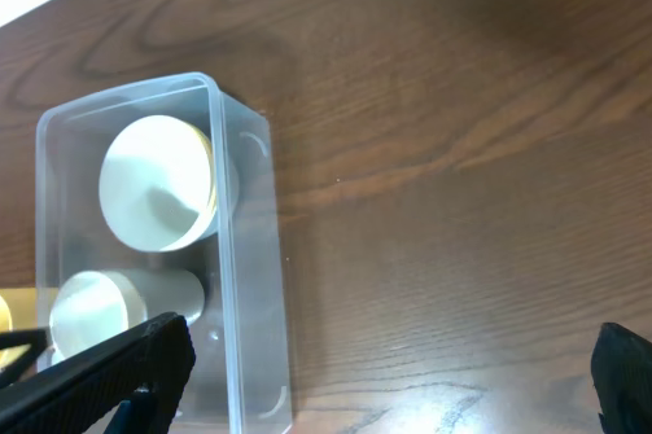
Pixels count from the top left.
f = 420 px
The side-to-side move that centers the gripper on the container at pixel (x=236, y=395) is 11 cm left.
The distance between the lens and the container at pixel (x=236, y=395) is 30 cm.
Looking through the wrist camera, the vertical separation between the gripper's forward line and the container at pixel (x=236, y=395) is 18 cm down.
